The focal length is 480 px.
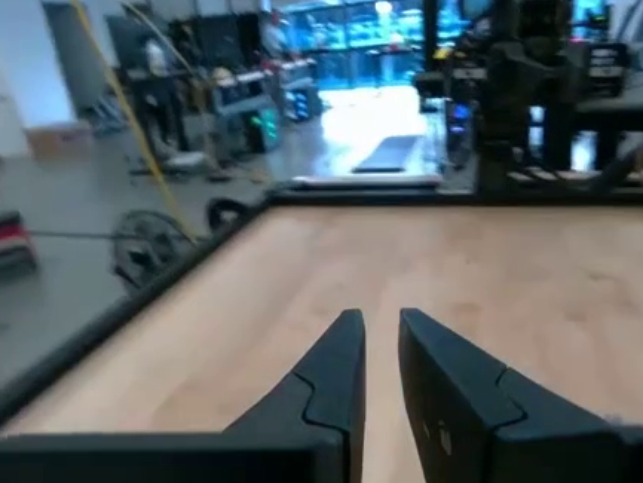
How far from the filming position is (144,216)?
1.84m

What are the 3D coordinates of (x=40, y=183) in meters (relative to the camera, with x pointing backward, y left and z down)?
(-5.109, 2.960, -0.613)

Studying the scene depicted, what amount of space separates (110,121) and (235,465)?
6473 mm

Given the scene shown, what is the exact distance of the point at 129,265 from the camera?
1889 mm

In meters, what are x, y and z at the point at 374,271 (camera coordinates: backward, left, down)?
(-0.549, -0.061, 0.034)

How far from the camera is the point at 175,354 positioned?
0.44 meters

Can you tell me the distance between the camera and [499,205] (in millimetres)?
693

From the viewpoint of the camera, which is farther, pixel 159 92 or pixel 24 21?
pixel 24 21

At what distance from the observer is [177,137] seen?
15.530 feet

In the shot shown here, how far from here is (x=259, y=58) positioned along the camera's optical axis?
16.526 ft

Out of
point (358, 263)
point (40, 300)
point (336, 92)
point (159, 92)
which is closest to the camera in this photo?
point (358, 263)

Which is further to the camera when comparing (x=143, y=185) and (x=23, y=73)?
(x=23, y=73)

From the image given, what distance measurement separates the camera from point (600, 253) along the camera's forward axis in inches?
20.51

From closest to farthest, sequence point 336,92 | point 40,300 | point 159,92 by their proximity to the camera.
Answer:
1. point 40,300
2. point 159,92
3. point 336,92

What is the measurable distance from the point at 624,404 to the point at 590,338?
80 mm

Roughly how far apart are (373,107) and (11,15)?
382.2cm

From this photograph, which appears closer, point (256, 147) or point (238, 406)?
point (238, 406)

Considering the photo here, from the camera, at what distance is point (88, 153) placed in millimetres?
5768

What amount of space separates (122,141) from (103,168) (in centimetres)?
66.6

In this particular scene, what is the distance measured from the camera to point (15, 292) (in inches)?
106.68

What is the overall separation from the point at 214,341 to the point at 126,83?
4.65 metres

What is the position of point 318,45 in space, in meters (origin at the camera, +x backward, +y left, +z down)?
(-4.914, 0.028, -2.009)

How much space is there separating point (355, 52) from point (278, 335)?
190.99 inches
